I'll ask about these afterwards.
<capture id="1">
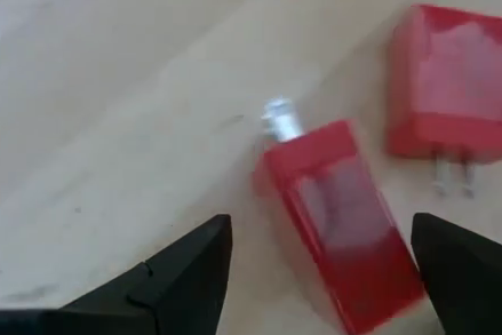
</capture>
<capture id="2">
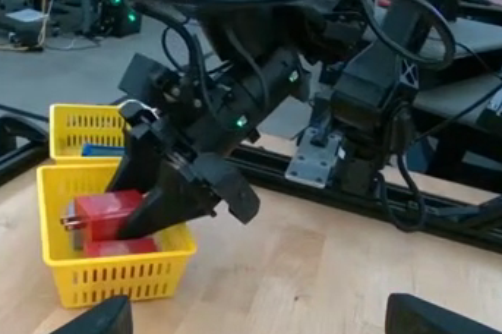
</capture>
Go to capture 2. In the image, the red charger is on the left.
